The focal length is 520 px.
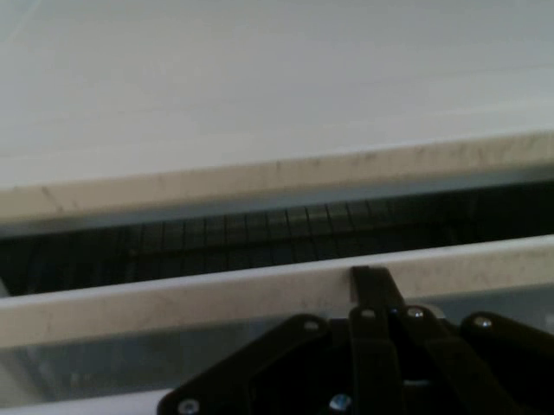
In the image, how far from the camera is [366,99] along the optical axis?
0.251 meters

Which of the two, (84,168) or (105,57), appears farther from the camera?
(105,57)

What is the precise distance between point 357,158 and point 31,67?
7.94 inches

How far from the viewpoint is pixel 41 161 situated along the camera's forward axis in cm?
22.6

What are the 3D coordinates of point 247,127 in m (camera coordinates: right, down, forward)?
(-0.014, -0.036, 0.238)

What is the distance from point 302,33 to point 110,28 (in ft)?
0.421

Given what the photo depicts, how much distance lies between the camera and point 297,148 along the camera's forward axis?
0.223m

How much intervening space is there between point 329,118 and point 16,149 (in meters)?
0.140

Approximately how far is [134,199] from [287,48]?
0.137m

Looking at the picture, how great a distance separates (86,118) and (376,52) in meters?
0.157

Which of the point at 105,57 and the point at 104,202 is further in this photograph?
the point at 105,57

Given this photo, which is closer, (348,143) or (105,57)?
(348,143)

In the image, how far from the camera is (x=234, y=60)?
0.295 meters

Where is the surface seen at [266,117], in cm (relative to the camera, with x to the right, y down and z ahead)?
(-0.5, -4.2, 24.4)

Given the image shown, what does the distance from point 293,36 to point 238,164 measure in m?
0.134

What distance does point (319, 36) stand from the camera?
1.032ft

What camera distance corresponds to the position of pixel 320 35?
1.036 ft

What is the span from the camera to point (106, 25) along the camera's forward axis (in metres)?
0.352

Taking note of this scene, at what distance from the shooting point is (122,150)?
229 mm

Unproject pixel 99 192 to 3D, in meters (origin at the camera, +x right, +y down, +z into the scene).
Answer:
(-0.074, -0.006, 0.219)

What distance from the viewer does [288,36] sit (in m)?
0.318
